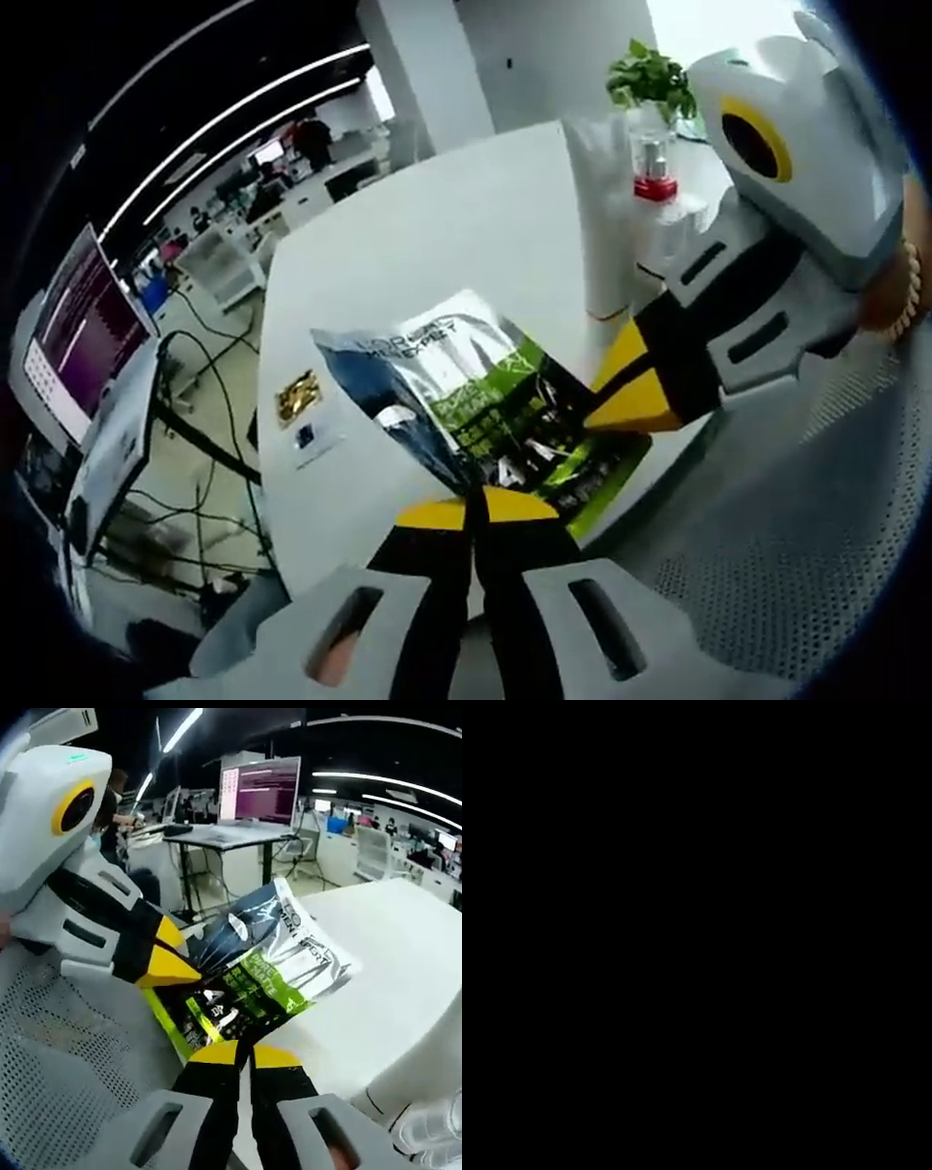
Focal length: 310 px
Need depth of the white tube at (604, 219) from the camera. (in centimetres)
16.4

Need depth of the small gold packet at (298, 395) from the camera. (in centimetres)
31.2

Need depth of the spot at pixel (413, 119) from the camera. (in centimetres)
235.0

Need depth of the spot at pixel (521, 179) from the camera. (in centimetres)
57.5

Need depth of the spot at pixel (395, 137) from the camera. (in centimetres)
183.6

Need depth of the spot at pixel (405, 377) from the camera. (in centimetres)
15.6

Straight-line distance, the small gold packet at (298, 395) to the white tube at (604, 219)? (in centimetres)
34.5

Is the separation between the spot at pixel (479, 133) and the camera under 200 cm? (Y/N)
N

